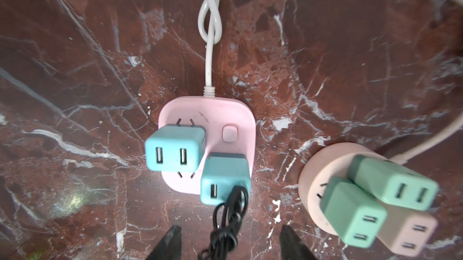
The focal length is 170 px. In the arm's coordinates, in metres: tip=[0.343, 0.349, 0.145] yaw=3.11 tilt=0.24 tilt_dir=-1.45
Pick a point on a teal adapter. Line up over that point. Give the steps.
Teal adapter: pixel (222, 173)
Where the gripper would land: (228, 200)
Offset right in the picture ≈ -0.005 m
Offset up in the picture ≈ 0.009 m
Picture right, in the arm's axes = (cos(yaw), sin(yaw)) = (cos(3.11), sin(3.11)) = (-1.000, 0.032)
Picture up, in the arm's axes = (-sin(yaw), cos(yaw)) = (-0.032, -1.000)
Move = offset right · picture right + offset up · picture up = -0.005 · (-1.000, 0.032) + 0.009 · (-0.032, -1.000) = (0.005, -0.009) m
New position = tip + move = (0.343, 0.349) + (0.005, -0.009) = (0.348, 0.340) m
Distance to move = √(0.005² + (-0.009)²) = 0.010 m
Lined up before moving (within 0.02 m)? 0.010 < 0.02, so yes
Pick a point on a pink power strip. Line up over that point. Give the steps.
Pink power strip: pixel (242, 115)
Where the gripper would land: (228, 200)
Offset right in the picture ≈ 0.012 m
Offset up in the picture ≈ 0.048 m
Picture right, in the arm's axes = (cos(yaw), sin(yaw)) = (cos(3.11), sin(3.11)) = (-1.000, 0.032)
Picture up, in the arm's axes = (-sin(yaw), cos(yaw)) = (-0.032, -1.000)
Move = offset right · picture right + offset up · picture up = 0.012 · (-1.000, 0.032) + 0.048 · (-0.032, -1.000) = (-0.014, -0.048) m
New position = tip + move = (0.343, 0.349) + (-0.014, -0.048) = (0.329, 0.301) m
Distance to move = √((-0.014)² + (-0.048)²) = 0.050 m
Lined up before moving (within 0.02 m)? 0.050 ≥ 0.02, so no
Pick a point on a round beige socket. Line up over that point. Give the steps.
Round beige socket: pixel (316, 170)
Where the gripper would land: (228, 200)
Offset right in the picture ≈ 0.094 m
Offset up in the picture ≈ -0.009 m (measured in the arm's xy plane; from this camera angle, the point appears above the landing spot)
Picture right, in the arm's axes = (cos(yaw), sin(yaw)) = (cos(3.11), sin(3.11)) = (-1.000, 0.032)
Picture up, in the arm's axes = (-sin(yaw), cos(yaw)) = (-0.032, -1.000)
Move = offset right · picture right + offset up · picture up = 0.094 · (-1.000, 0.032) + (-0.009) · (-0.032, -1.000) = (-0.094, 0.012) m
New position = tip + move = (0.343, 0.349) + (-0.094, 0.012) = (0.249, 0.361) m
Distance to move = √((-0.094)² + 0.012²) = 0.095 m
Lined up before moving (within 0.02 m)? 0.095 ≥ 0.02, so no
